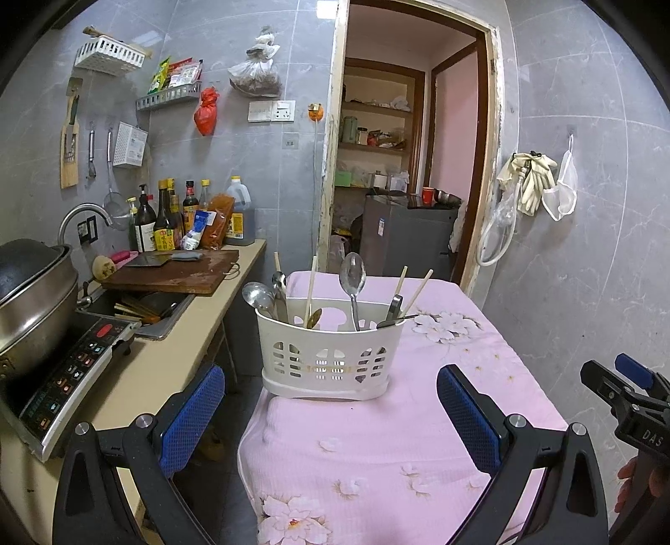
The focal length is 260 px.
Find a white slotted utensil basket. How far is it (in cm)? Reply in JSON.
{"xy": [345, 364], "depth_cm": 30.8}
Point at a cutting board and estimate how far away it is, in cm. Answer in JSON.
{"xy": [201, 277], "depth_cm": 56.6}
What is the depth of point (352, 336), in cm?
28.7
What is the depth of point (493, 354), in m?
0.433
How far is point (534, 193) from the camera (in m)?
0.704
